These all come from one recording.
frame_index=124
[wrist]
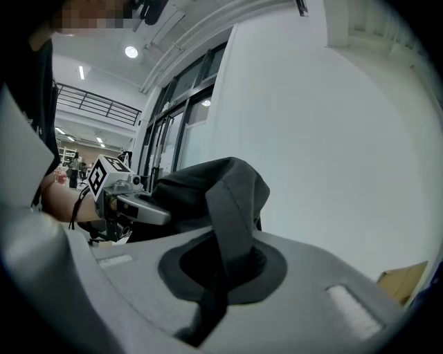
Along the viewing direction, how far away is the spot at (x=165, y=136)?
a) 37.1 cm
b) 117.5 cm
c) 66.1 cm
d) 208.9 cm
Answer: d) 208.9 cm
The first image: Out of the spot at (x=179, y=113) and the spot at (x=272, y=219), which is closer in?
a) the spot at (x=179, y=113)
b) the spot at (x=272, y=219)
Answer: b) the spot at (x=272, y=219)
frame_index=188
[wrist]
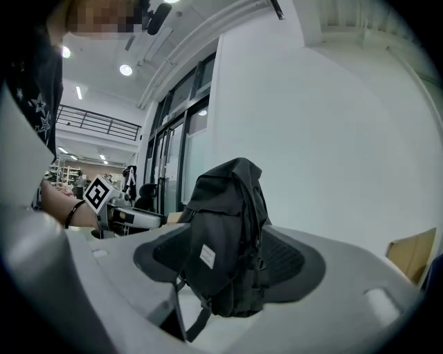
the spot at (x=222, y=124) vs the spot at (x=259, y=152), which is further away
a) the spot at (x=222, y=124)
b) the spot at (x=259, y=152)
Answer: a) the spot at (x=222, y=124)
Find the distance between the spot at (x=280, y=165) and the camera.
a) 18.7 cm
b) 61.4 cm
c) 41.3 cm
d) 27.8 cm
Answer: b) 61.4 cm
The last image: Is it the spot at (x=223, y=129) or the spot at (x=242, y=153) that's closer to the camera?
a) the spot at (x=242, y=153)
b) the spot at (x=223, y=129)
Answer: a) the spot at (x=242, y=153)
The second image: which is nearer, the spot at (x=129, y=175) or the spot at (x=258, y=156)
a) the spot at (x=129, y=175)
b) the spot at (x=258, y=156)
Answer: b) the spot at (x=258, y=156)
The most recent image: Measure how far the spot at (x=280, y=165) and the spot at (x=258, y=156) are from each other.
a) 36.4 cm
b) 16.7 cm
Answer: b) 16.7 cm
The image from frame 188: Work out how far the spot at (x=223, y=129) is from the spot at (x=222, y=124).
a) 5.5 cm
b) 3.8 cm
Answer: a) 5.5 cm
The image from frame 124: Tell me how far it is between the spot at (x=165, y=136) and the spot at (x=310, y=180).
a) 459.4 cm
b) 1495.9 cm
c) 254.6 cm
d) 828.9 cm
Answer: c) 254.6 cm
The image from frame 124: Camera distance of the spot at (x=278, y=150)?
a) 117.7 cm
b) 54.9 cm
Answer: b) 54.9 cm
